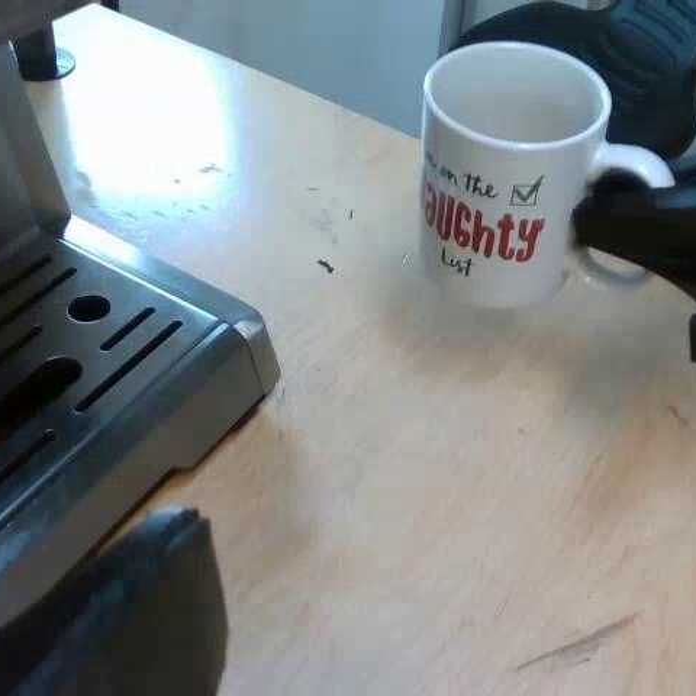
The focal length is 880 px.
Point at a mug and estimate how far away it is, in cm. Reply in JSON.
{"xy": [516, 112], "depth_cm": 42.3}
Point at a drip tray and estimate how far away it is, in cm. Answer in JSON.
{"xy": [118, 380], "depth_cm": 39.0}
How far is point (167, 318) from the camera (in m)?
0.414
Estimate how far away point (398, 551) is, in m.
0.415
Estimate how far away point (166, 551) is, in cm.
10.1
